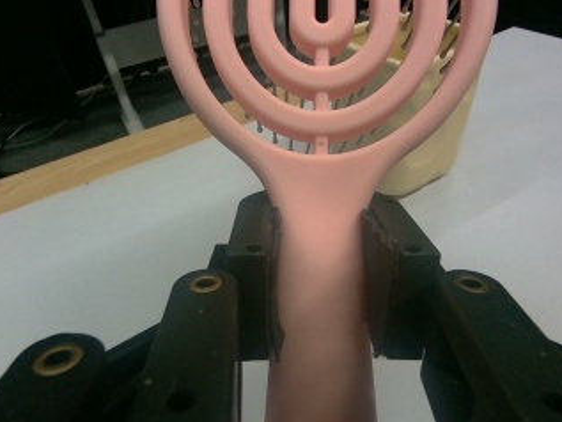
<question>What's the depth of the point at (x=341, y=332) in this frame?
A. 379 millimetres B. 141 millimetres C. 86 millimetres D. 231 millimetres</question>
<answer>C.</answer>
<question>When you look at this photo, can you tell me which of the two, the point at (x=124, y=73) or the point at (x=383, y=295), is positioned farther away from the camera that took it?
A. the point at (x=383, y=295) B. the point at (x=124, y=73)</question>
<answer>B.</answer>
<question>Would you say the point at (x=477, y=36) lies more than 39 millimetres from where the camera is?
A. No B. Yes</question>
<answer>B.</answer>
<question>Would the point at (x=4, y=121) be more than 4000 millimetres from the camera in this shot?
A. No B. Yes</question>
<answer>A.</answer>
<question>What depth would a depth sensor at the camera report for the point at (x=334, y=226)?
A. 47 millimetres B. 25 millimetres C. 88 millimetres D. 13 millimetres</question>
<answer>C.</answer>
<question>How far is the point at (x=220, y=309) from me, looking through this camera?
A. 65 millimetres B. 106 millimetres</question>
<answer>A.</answer>
